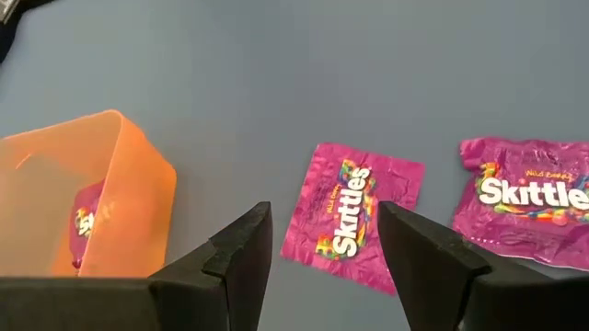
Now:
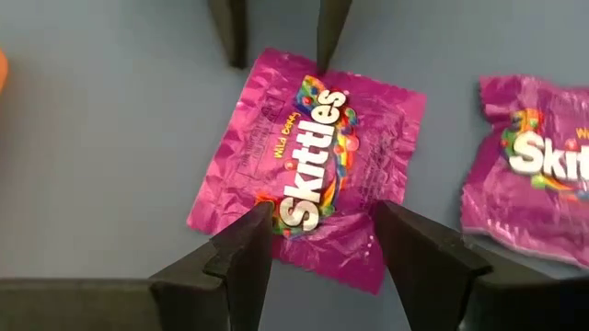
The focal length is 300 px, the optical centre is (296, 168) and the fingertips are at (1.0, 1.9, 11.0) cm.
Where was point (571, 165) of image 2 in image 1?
[523, 195]
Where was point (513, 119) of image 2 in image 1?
[481, 169]
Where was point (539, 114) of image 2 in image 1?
[496, 165]
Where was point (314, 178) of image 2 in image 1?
[351, 224]
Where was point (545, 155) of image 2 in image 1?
[502, 191]
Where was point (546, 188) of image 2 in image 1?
[505, 212]
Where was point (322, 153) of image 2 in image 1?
[355, 208]
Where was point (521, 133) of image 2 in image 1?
[485, 179]
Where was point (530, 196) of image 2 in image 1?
[496, 218]
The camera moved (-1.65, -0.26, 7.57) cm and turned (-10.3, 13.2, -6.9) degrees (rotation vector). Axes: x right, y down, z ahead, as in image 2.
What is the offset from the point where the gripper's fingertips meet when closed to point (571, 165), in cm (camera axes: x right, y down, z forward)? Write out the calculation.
Same point in image 1: (523, 195)
Lens distortion: small
With the camera's turn undone = (523, 195) rotated by (10.3, -13.2, 6.9) degrees = (427, 161)
Disparity in x = 427 - 571 = -144 px
Pixels from centre = 427 - 296 = 131 px
Depth = (focal length * move right - pixels from centre * move ahead) / disparity = (300 * (-1.65) - 131 * 7.57) / (-144) = (-495 - 991.67) / (-144) = -1486.67 / (-144) = 10.3 cm
Right of the camera ≈ 9.6 cm
Down from the camera ≈ -0.1 cm
Offset = (right, down, depth) - fingertips = (9.6, -0.1, 10.3) - (1.0, 1.9, 11.0) = (8.6, -2.0, -0.7) cm
Between the fingers? no
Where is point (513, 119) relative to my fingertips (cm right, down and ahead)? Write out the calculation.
Same point in image 1: (481, 169)
Lens distortion: small
With the camera's turn undone = (481, 169) rotated by (10.3, -13.2, 6.9) degrees = (399, 134)
Disparity in x = 399 - 513 = -114 px
Pixels from centre = 399 - 296 = 103 px
Depth = (focal length * move right - pixels from centre * move ahead) / disparity = (300 * (-1.65) - 103 * 7.57) / (-114) = (-495 - 779.71) / (-114) = -1274.71 / (-114) = 11.2 cm
Right of the camera = (x - centre x) * depth / focal length = (513 - 296) * 11.2 / 300 = 8.1 cm
Down from the camera = (y - centre y) * depth / focal length = (119 - 168) * 11.2 / 300 = -1.8 cm
Offset = (right, down, depth) - fingertips = (8.1, -1.8, 11.2) - (1.0, 1.9, 11.0) = (7.1, -3.7, 0.2) cm
Between the fingers? no
